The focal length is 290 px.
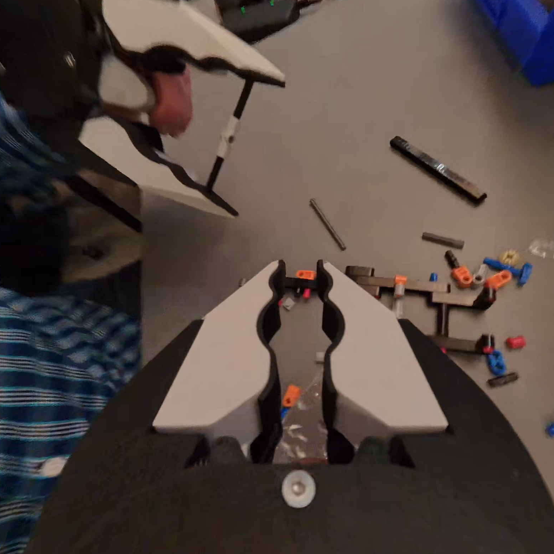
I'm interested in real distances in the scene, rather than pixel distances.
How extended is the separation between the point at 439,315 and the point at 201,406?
0.605 feet

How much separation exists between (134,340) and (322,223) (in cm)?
22.9

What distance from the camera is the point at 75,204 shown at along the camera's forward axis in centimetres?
174.7

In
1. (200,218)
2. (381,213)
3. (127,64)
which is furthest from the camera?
(200,218)

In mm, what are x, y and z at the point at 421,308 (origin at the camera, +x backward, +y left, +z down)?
(-205, -110, 25)

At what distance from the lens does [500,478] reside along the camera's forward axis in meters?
0.049

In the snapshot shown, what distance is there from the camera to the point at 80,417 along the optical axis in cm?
22.7

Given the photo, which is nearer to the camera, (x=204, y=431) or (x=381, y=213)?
(x=204, y=431)

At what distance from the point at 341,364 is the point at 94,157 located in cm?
20.3

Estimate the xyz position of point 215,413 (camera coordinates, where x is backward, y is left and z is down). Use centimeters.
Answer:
(-6.5, 1.4, 3.1)

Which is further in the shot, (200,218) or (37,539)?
(200,218)

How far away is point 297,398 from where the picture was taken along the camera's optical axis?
0.212m

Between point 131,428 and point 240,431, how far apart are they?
2.3cm

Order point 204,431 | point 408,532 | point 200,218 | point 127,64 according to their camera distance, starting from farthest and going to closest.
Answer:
point 200,218, point 127,64, point 204,431, point 408,532

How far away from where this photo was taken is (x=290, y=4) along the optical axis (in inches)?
16.96

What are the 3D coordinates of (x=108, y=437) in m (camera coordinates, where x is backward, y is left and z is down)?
(-0.062, 0.035, 0.034)

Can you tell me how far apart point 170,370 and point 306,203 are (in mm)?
236

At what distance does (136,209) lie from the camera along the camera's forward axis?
5.067 ft

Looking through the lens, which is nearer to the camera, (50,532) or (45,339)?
(50,532)

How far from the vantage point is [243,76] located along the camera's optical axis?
0.574 feet

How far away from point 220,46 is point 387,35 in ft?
0.925

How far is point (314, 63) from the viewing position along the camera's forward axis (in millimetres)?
368

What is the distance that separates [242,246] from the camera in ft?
0.959
